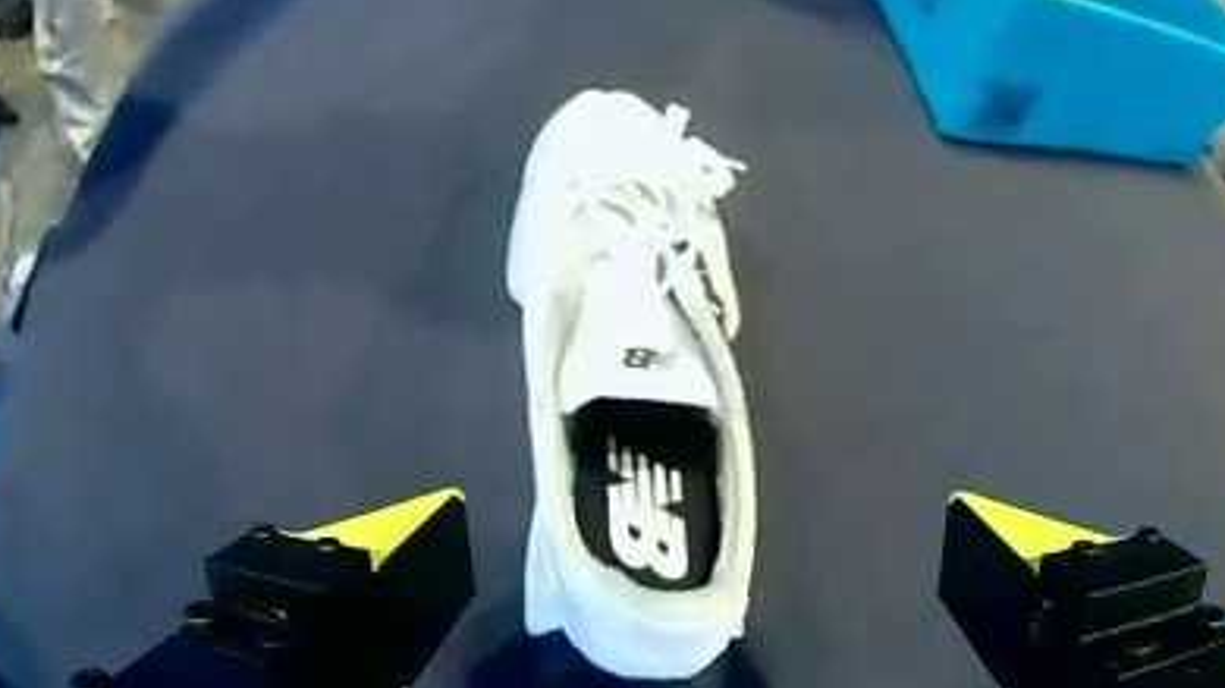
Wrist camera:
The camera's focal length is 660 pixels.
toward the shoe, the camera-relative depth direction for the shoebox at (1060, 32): closer
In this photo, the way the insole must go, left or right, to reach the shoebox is right.
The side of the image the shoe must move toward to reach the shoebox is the right.
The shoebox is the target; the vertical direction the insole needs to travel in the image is up.
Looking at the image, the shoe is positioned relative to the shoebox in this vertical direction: down.
